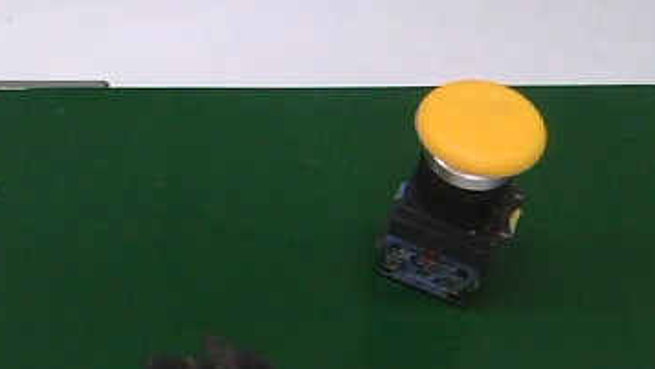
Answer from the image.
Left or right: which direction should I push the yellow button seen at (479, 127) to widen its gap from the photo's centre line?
right
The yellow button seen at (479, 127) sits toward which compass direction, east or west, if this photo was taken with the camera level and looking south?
west
